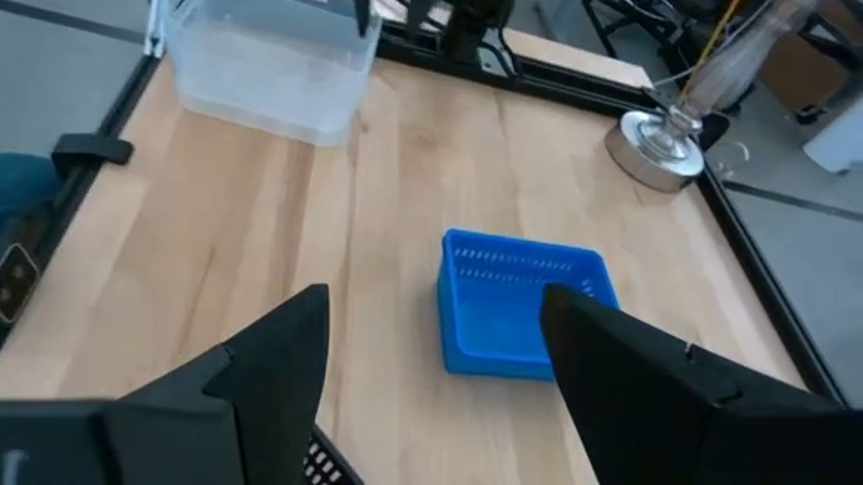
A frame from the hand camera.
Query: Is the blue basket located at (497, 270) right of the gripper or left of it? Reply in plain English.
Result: To reach the blue basket located at (497, 270), the hand has to go right.
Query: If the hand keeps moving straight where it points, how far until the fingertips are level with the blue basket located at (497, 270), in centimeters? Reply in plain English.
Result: Looking down the gripper's axis, the fingertips are behind the blue basket located at (497, 270) by 29.5 cm.
